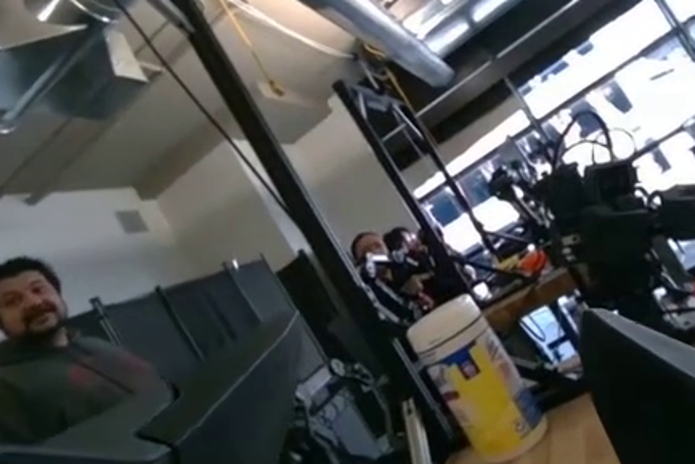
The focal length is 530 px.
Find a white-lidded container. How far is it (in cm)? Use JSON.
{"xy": [459, 349], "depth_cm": 68.7}
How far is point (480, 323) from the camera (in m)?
0.706
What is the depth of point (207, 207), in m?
3.999
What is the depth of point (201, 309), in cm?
327.3
